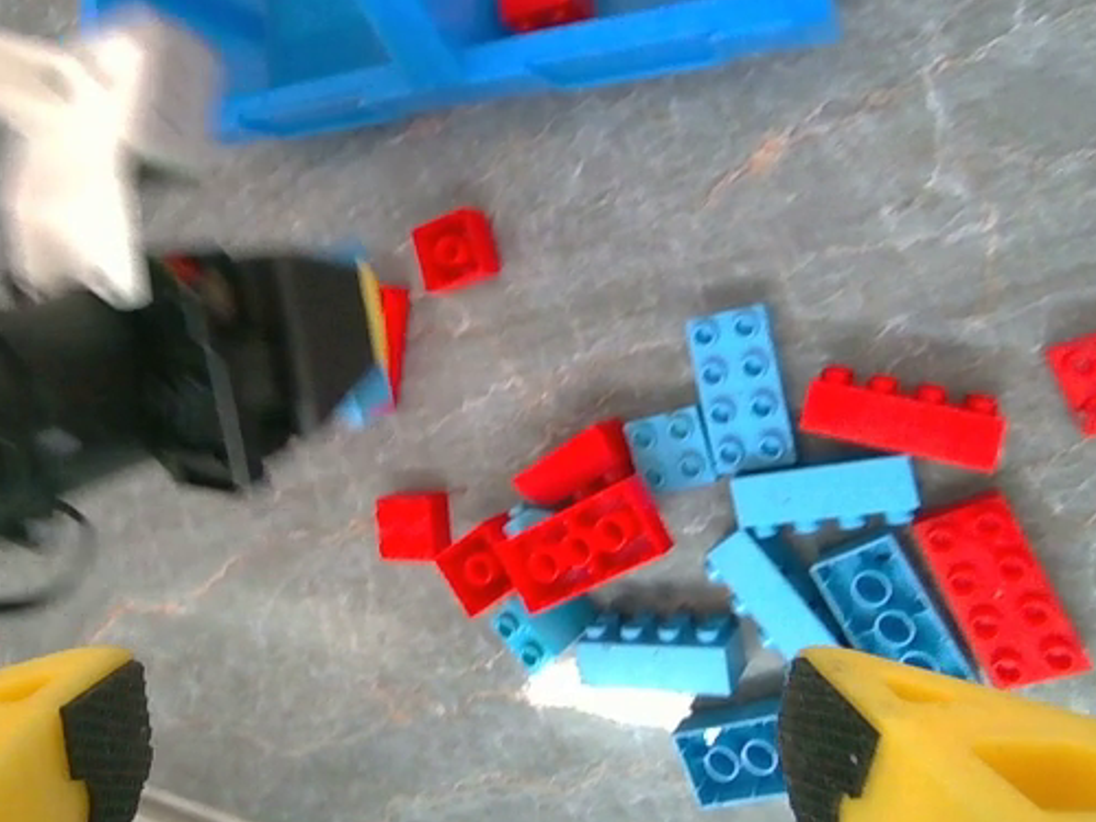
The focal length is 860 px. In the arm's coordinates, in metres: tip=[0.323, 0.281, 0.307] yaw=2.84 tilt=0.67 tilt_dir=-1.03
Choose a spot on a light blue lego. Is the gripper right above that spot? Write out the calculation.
Light blue lego: pixel (728, 750)
Going straight down, the gripper lands at: (830, 433)
Gap right in the picture ≈ -0.035 m
Gap up in the picture ≈ -0.128 m
Picture right, in the arm's axes = (cos(yaw), sin(yaw)) = (cos(2.84), sin(2.84)) = (-0.955, 0.297)
Picture up, in the arm's axes = (-sin(yaw), cos(yaw)) = (-0.297, -0.955)
Move = gap right × picture right + gap up × picture up = -0.035 × (-0.955, 0.297) + (-0.128) × (-0.297, -0.955) = (0.071, 0.112) m
New position = tip + move = (0.323, 0.281) + (0.071, 0.112) = (0.394, 0.393) m
Length of the move = √(0.071² + 0.112²) = 0.133 m
Lined up (within 0.02 m)? 0.133 ≥ 0.02, so no
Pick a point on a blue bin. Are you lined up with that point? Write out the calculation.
Blue bin: pixel (314, 18)
Going straight down, the gripper lands at: (830, 433)
Gap right in the picture ≈ -0.252 m
Gap up in the picture ≈ 0.208 m
Picture right, in the arm's axes = (cos(yaw), sin(yaw)) = (cos(2.84), sin(2.84)) = (-0.955, 0.297)
Picture up, in the arm's axes = (-sin(yaw), cos(yaw)) = (-0.297, -0.955)
Move = gap right × picture right + gap up × picture up = -0.252 × (-0.955, 0.297) + 0.208 × (-0.297, -0.955) = (0.179, -0.273) m
New position = tip + move = (0.323, 0.281) + (0.179, -0.273) = (0.502, 0.008) m
Length of the move = √(0.179² + (-0.273)²) = 0.326 m
Lined up (within 0.02 m)? 0.326 ≥ 0.02, so no
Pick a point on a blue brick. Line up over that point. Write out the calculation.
Blue brick: pixel (728, 345)
Going straight down, the gripper lands at: (830, 433)
Gap right in the picture ≈ -0.036 m
Gap up in the picture ≈ 0.035 m
Picture right, in the arm's axes = (cos(yaw), sin(yaw)) = (cos(2.84), sin(2.84)) = (-0.955, 0.297)
Picture up, in the arm's axes = (-sin(yaw), cos(yaw)) = (-0.297, -0.955)
Move = gap right × picture right + gap up × picture up = -0.036 × (-0.955, 0.297) + 0.035 × (-0.297, -0.955) = (0.024, -0.044) m
New position = tip + move = (0.323, 0.281) + (0.024, -0.044) = (0.347, 0.237) m
Length of the move = √(0.024² + (-0.044)²) = 0.050 m
Lined up before the move (within 0.02 m)? 0.050 ≥ 0.02, so no
